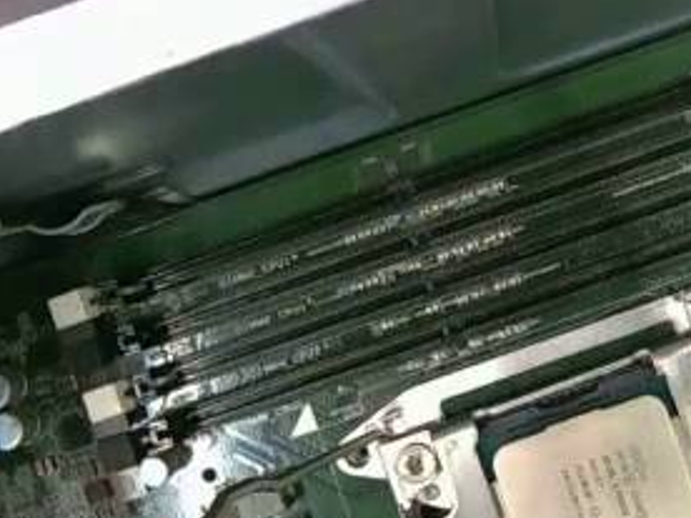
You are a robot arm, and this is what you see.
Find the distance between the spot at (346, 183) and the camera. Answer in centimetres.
21.6 centimetres
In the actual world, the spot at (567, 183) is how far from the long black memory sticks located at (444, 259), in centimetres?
3.1 centimetres
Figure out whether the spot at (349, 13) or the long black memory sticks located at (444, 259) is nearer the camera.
the spot at (349, 13)
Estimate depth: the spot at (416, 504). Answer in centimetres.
21.5 centimetres
